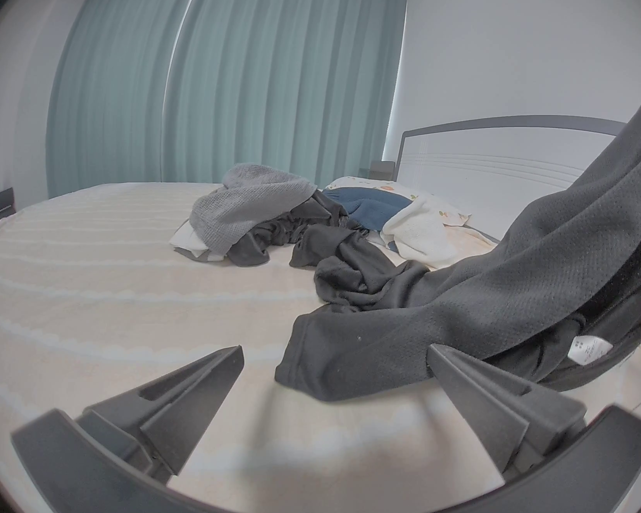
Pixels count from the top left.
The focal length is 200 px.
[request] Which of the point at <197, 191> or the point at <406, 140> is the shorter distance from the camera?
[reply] The point at <197, 191>, I think.
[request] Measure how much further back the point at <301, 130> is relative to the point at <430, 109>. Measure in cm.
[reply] Depth difference is 44.1 cm.
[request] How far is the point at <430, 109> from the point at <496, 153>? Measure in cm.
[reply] Approximately 57.0 cm.
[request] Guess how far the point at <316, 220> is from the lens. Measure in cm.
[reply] Roughly 35.9 cm from the viewpoint.
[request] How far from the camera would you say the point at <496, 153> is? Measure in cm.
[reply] 49.3 cm from the camera.
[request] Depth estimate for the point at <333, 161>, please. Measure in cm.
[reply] I'd estimate 144.3 cm.
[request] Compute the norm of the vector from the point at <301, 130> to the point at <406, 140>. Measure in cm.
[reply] That's roughly 72.6 cm.
